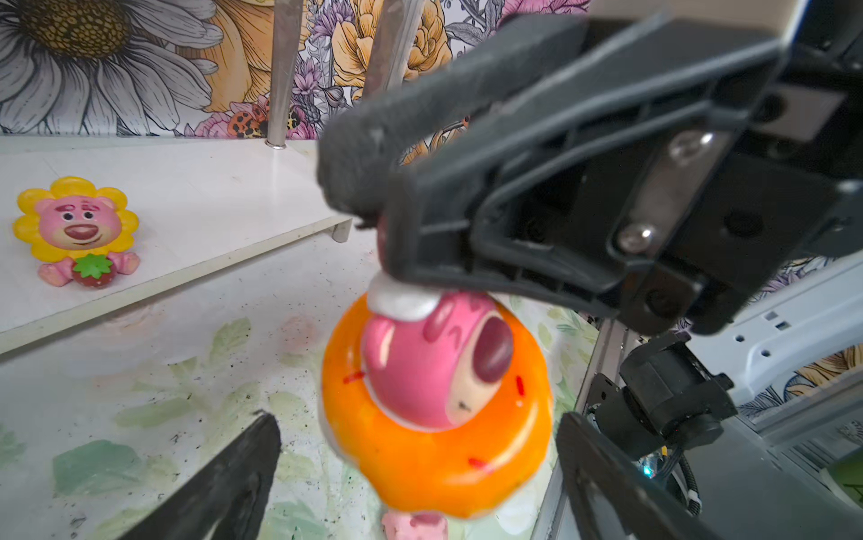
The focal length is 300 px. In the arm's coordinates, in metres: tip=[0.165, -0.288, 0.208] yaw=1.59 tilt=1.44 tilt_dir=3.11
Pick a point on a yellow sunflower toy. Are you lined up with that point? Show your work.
Yellow sunflower toy: at (77, 228)
Going straight down, the gripper lands: below the image
Error right in the image ≈ -0.205 m
Error up in the image ≈ 0.128 m
Image right, in the arm's axes = (cos(yaw), sin(yaw)) = (cos(1.59), sin(1.59)) = (-0.019, 1.000)
Image up, in the arm's axes = (-sin(yaw), cos(yaw)) = (-1.000, -0.019)
Move = error right · image right + error up · image up = -0.205 · (-0.019, 1.000) + 0.128 · (-1.000, -0.019) = (-0.124, -0.207) m
New position = tip + move = (0.165, -0.288) + (-0.124, -0.207) = (0.041, -0.495) m
Distance to move = √((-0.124)² + (-0.207)²) = 0.241 m
Lined up (within 0.02 m)? 0.241 ≥ 0.02, so no
